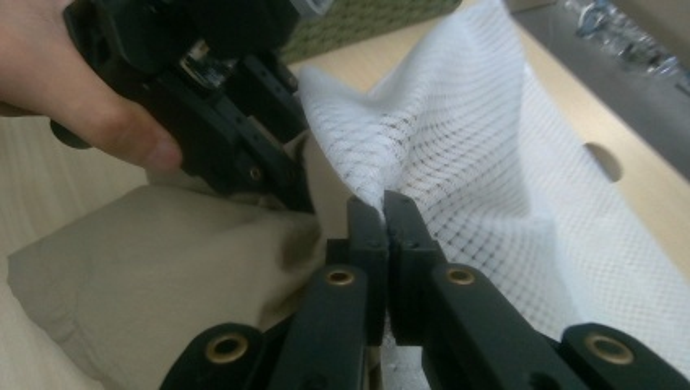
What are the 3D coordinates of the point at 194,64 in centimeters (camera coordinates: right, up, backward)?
(-5.5, 4.8, -12.9)

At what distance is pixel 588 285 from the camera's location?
265 millimetres

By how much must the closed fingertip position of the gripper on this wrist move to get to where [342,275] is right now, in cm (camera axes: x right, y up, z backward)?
(-0.9, -0.9, 4.2)

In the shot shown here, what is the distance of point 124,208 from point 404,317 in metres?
0.23

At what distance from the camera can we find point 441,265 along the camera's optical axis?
7.1 cm

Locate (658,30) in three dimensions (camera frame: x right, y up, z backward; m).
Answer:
(0.640, 0.336, -0.719)

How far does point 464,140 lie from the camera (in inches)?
6.73

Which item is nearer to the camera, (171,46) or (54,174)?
(171,46)

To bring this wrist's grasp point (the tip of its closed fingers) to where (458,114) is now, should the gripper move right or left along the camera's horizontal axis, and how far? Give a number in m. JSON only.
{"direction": "right", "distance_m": 0.046}

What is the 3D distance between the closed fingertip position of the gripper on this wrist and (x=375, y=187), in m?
0.01

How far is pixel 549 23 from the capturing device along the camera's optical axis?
802 mm

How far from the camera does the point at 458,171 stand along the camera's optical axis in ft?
0.54

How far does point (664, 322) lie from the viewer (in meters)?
0.26

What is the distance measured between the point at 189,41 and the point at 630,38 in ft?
3.24

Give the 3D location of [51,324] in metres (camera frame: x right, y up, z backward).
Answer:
(-0.168, -0.075, -0.202)

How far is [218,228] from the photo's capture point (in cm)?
23.6

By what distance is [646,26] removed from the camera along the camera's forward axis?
0.74m

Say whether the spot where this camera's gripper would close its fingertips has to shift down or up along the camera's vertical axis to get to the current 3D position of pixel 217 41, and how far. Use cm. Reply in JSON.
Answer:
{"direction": "up", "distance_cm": 5.9}

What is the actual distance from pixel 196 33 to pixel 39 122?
0.710ft

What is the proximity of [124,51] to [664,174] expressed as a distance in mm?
479

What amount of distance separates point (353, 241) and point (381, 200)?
0.03 metres

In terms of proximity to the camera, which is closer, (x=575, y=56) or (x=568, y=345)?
(x=568, y=345)

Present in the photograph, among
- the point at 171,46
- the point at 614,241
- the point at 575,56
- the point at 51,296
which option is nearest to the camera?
the point at 171,46

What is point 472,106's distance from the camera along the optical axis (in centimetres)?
18.0

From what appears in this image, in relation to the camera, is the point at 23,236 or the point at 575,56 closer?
the point at 23,236

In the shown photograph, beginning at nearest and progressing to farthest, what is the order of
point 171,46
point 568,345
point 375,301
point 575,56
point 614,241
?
point 568,345 → point 375,301 → point 171,46 → point 614,241 → point 575,56

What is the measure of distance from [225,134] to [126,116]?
0.111 ft
